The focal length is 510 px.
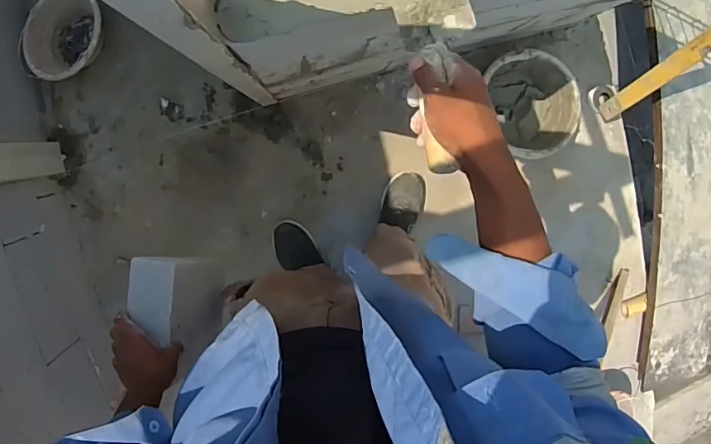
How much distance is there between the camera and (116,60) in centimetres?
127.9

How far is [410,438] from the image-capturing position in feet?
0.952

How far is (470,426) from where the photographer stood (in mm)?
282

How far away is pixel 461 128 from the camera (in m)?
0.446

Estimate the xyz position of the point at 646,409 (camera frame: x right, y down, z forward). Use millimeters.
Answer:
(1029, 692, 1508)

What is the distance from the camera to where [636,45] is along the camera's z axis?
2.324 m

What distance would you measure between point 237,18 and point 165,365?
1.551 feet

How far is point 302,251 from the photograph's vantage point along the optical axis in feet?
4.458

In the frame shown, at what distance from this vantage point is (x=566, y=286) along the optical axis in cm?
40.5

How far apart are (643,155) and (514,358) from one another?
2.504m

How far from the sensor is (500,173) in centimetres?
43.9

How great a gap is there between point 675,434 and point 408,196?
1.788 metres

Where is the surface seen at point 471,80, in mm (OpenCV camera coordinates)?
(111, -134, 464)

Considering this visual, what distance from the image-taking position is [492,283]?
41.3cm

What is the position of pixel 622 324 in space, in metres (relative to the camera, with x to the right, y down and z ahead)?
(0.879, 0.356, 1.498)
